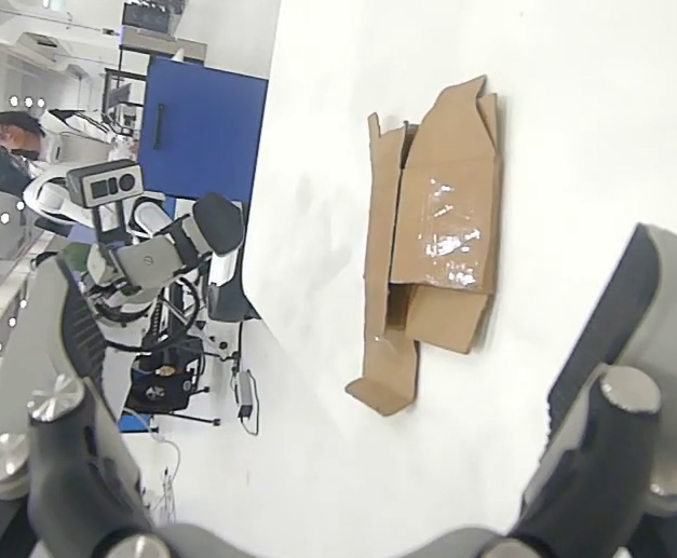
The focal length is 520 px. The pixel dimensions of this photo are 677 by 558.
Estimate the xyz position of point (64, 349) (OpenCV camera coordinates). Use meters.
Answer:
(-0.050, 0.013, 0.095)

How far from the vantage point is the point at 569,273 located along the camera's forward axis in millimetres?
249

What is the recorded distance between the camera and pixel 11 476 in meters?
0.078

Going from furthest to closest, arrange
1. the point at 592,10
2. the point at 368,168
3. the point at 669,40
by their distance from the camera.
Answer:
1. the point at 368,168
2. the point at 592,10
3. the point at 669,40

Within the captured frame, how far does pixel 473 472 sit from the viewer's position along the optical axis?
300 mm

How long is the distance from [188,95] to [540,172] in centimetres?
148.1

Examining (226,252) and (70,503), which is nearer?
(70,503)

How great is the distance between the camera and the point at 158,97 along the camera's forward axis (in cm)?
152.4

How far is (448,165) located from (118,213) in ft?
1.094

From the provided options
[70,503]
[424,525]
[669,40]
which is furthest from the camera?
[424,525]

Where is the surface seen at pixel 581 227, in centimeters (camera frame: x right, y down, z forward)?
(11.4, -2.4, 24.3)

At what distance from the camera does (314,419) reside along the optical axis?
232.7 centimetres

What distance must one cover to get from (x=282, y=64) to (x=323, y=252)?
14.35 inches

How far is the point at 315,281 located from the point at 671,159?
366 millimetres

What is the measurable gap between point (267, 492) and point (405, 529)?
2648 mm

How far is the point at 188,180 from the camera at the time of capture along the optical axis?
1.611 metres

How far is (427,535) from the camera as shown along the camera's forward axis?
1.098 feet

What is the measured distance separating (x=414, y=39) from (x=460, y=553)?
40.0cm

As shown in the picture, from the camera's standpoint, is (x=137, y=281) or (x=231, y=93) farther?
(x=231, y=93)

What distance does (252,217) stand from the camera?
0.822m

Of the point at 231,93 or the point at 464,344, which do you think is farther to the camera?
the point at 231,93

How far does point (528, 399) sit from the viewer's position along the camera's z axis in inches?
10.48

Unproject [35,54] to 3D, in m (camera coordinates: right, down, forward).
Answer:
(-3.619, -2.693, 5.859)
